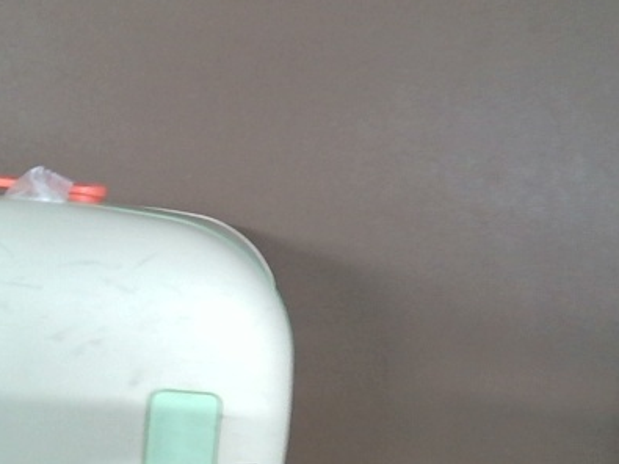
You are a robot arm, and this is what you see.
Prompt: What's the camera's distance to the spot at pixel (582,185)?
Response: approx. 16.0 in

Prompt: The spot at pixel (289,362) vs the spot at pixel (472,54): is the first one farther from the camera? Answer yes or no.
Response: no

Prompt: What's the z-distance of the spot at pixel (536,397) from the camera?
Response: approx. 16.2 in

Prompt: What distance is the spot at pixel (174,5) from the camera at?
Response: approx. 15.1 in

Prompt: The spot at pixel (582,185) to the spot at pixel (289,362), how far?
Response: approx. 10.8 in

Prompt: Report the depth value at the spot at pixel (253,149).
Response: approx. 15.4 in

